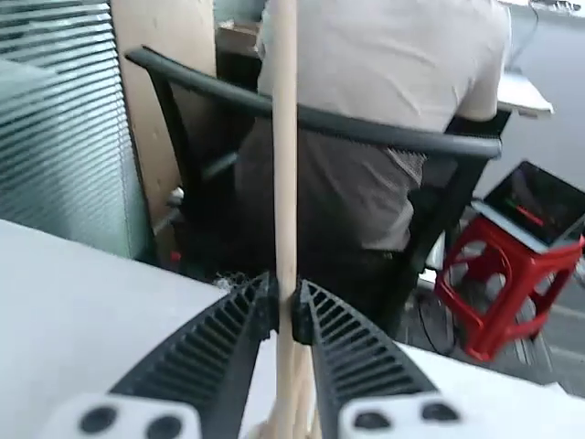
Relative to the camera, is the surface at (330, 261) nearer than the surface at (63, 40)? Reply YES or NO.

YES

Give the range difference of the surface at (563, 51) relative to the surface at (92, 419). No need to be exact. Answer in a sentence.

The surface at (563, 51) sits deeper in the scene than the surface at (92, 419), by 1.5 m.

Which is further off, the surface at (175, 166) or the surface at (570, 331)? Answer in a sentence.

Comparing the surface at (570, 331) and the surface at (175, 166), the more distant object is the surface at (570, 331).

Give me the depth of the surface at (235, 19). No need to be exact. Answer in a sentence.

Relative to the camera, the surface at (235, 19) sits at a depth of 1.5 m.

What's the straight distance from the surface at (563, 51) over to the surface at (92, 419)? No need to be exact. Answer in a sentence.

The actual distance between the surface at (563, 51) and the surface at (92, 419) is close to 1.9 m.

